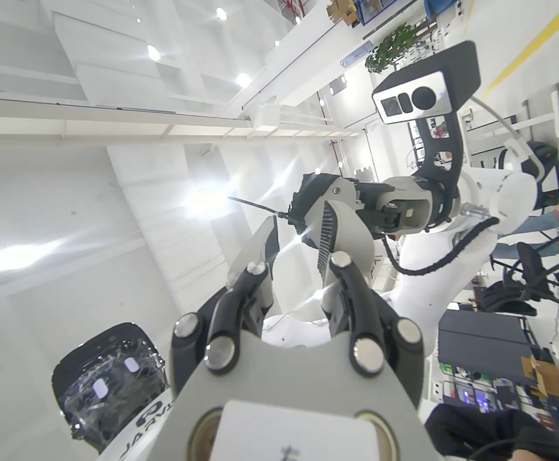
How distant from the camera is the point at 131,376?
1.314 ft

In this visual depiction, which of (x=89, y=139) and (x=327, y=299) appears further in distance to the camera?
(x=89, y=139)

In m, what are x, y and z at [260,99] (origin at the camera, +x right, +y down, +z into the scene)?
(-1.011, -3.284, 5.467)

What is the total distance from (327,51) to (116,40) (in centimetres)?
384.0

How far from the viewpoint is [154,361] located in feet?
1.48

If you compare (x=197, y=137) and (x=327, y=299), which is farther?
(x=197, y=137)

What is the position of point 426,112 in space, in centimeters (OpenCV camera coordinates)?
(9.9, -7.8, 14.7)

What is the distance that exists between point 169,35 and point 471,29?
5081 mm

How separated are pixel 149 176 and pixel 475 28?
5.97 metres

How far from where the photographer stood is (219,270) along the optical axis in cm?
484.8

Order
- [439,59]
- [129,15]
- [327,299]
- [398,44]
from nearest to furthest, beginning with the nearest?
[327,299]
[439,59]
[129,15]
[398,44]

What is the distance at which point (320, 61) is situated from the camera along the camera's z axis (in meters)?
4.38

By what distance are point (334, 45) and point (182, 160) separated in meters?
4.13

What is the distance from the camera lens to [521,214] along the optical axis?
197 mm

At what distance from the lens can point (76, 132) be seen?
311.5 centimetres

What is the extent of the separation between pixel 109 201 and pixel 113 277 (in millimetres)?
1445

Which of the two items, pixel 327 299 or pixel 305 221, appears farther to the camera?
pixel 305 221

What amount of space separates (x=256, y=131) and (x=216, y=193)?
2052mm

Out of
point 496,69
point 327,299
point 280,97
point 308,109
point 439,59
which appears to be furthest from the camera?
point 308,109

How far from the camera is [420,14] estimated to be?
141.50 inches

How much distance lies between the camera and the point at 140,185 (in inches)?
152.05

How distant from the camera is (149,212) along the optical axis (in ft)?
12.97

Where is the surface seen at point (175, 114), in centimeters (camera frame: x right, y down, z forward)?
(-230.5, -193.1, 371.1)
